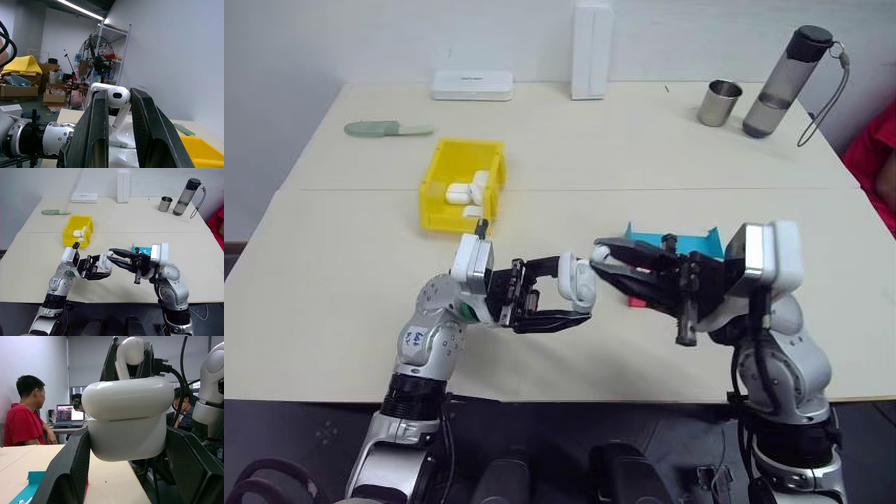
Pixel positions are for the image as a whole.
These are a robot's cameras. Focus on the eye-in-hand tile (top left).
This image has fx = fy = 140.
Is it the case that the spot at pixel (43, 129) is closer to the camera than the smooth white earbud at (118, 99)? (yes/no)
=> no
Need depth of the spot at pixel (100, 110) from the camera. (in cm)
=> 6.8 cm
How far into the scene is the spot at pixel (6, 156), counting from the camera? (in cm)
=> 22.5 cm
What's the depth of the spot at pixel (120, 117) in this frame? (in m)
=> 0.121 m
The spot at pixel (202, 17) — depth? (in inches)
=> 34.0 in
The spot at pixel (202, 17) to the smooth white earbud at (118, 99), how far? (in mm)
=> 1048 mm
